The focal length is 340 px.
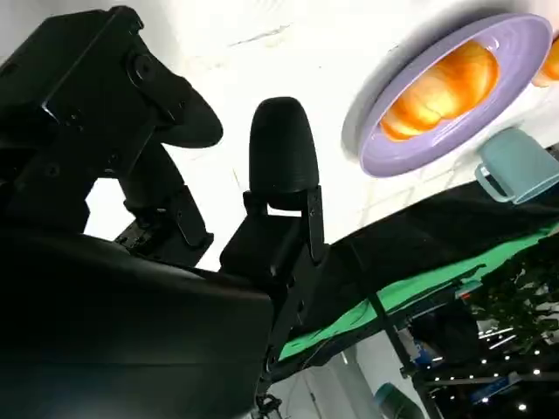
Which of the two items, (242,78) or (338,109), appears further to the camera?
(338,109)

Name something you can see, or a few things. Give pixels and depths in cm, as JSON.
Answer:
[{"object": "plate", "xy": [515, 52], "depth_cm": 31.9}]

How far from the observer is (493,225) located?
91.3 cm

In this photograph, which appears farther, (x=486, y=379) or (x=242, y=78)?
(x=486, y=379)

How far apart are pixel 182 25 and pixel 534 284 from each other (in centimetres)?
431.3

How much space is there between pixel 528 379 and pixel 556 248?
2177 mm

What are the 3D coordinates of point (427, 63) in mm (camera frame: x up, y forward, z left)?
(112, 255, -111)

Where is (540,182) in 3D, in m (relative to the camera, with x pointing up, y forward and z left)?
(0.041, 0.462, -0.355)

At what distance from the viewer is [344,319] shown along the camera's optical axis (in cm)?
91.5

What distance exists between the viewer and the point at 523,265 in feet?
11.70

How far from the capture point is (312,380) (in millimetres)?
2161

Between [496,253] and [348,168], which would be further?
[496,253]

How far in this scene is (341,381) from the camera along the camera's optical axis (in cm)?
212.7

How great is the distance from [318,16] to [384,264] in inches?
29.84

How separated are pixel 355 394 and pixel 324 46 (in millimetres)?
2264

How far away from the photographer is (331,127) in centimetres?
31.8

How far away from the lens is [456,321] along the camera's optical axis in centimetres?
307.7

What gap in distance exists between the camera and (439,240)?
901 mm
